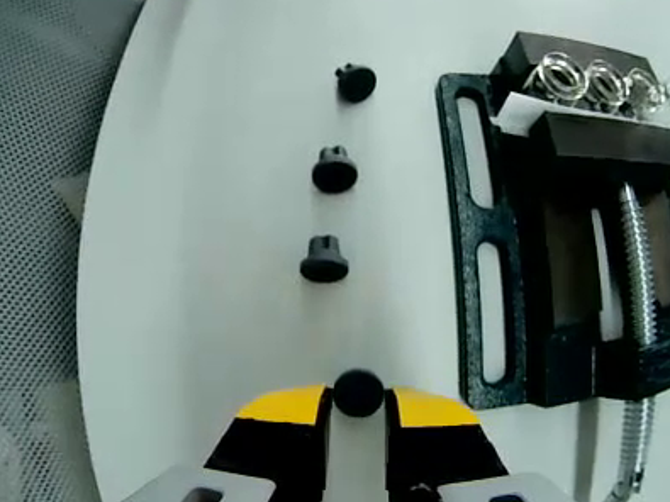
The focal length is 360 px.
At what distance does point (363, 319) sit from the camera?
141 millimetres

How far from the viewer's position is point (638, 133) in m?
0.10

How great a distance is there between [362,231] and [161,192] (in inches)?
3.87

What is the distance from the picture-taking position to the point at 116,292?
0.15 meters

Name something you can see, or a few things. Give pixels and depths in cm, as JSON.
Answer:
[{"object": "rubber stopper", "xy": [358, 390], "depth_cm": 12.7}]

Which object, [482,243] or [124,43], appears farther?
[124,43]

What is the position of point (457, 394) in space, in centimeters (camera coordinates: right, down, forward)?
(4.9, 5.9, 13.2)

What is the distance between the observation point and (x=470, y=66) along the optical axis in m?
0.16

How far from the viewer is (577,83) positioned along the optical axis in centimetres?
9.9

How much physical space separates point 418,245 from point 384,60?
9.6 cm

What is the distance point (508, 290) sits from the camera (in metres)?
0.14

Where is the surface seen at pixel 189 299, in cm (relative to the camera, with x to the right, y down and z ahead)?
(-6.4, 2.2, 14.9)

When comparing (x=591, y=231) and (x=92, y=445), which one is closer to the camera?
(x=591, y=231)

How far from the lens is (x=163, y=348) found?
0.15 m

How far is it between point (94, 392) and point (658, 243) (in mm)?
275

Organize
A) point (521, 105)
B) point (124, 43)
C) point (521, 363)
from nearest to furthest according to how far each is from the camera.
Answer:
point (521, 105)
point (521, 363)
point (124, 43)

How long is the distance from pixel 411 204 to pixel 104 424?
18.6cm

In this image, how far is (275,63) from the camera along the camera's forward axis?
0.547 feet
